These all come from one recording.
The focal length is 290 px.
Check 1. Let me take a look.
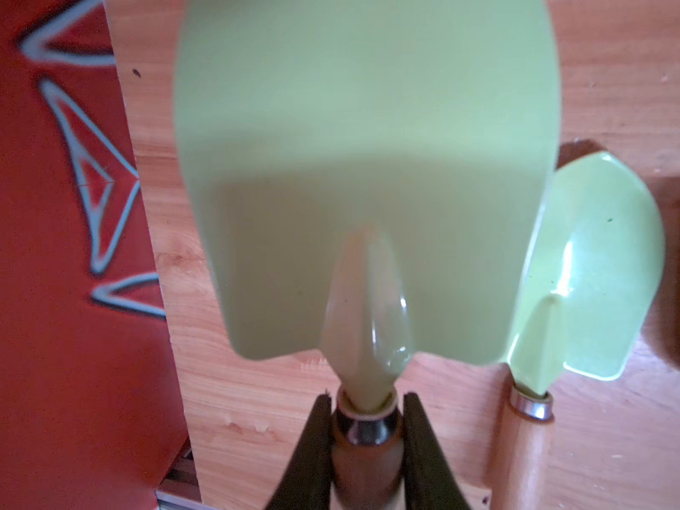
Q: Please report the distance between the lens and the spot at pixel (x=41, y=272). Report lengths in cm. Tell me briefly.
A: Estimated at 17.8 cm.
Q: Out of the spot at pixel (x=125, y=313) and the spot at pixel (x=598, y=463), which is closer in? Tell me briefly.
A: The spot at pixel (x=598, y=463) is in front.
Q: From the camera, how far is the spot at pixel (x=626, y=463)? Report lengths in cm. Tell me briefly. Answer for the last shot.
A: Looks like 13.9 cm.
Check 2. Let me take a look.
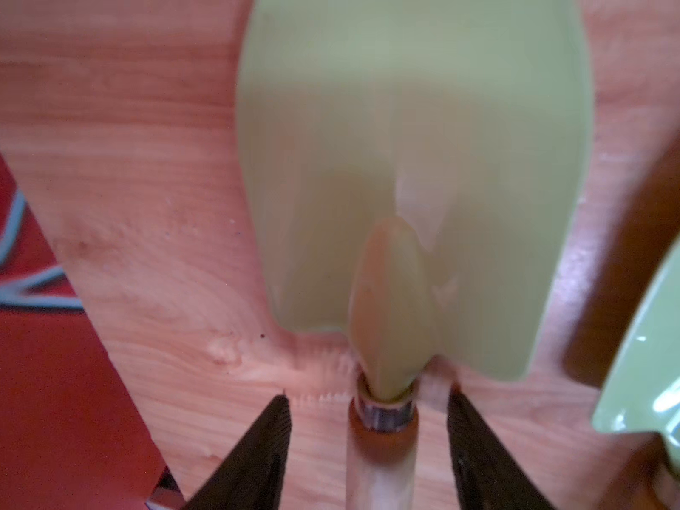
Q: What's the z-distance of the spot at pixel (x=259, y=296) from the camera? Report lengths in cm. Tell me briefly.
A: About 9.7 cm from the camera.
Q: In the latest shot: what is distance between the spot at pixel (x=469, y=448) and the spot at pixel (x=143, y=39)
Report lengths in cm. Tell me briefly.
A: It comes to 12.5 cm.
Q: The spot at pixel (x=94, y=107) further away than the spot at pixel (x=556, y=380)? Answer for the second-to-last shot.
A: Yes.
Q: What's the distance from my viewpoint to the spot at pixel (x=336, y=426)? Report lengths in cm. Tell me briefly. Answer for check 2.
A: Roughly 11.6 cm.
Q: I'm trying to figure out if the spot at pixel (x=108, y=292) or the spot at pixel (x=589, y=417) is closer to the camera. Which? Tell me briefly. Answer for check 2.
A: The spot at pixel (x=589, y=417) is nearer.
